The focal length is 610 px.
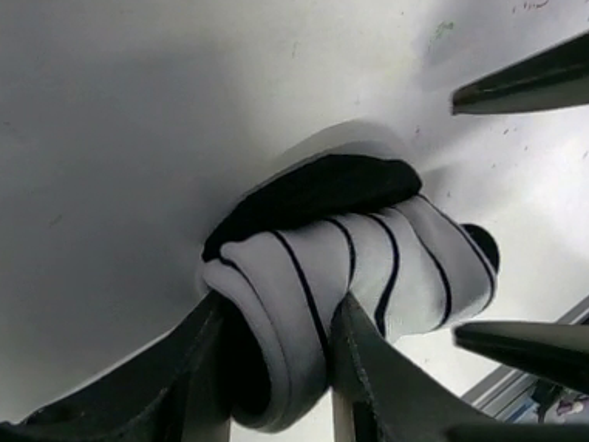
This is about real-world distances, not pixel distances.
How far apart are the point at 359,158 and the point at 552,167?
13.2 centimetres

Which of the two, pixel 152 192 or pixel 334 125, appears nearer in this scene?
pixel 152 192

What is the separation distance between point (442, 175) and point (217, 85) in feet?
0.32

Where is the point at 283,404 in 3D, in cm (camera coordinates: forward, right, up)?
(12.4, -0.2, -3.8)

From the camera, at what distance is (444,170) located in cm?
19.6

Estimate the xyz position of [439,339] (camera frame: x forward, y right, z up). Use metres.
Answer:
(0.265, 0.064, -0.052)

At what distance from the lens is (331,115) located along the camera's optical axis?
0.15m

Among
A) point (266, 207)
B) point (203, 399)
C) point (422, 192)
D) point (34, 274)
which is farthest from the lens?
point (422, 192)

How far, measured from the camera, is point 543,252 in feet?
0.97

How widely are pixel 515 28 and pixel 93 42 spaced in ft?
0.43

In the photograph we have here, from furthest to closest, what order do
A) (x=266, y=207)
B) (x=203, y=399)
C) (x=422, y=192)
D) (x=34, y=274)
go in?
1. (x=422, y=192)
2. (x=266, y=207)
3. (x=34, y=274)
4. (x=203, y=399)

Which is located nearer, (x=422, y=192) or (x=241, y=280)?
(x=241, y=280)

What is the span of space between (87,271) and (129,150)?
27 millimetres

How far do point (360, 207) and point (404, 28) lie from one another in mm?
46

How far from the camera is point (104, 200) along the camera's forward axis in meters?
0.12

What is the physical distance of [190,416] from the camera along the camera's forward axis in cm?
8.6

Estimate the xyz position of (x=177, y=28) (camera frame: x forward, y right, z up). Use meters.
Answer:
(0.111, -0.021, 0.035)

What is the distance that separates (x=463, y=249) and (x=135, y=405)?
10.7 centimetres

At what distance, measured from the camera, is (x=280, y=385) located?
0.401 feet

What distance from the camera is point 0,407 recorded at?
0.13 m

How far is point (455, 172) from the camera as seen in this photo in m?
0.20

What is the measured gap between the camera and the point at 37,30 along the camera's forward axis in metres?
0.10

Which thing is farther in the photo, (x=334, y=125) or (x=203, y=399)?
(x=334, y=125)
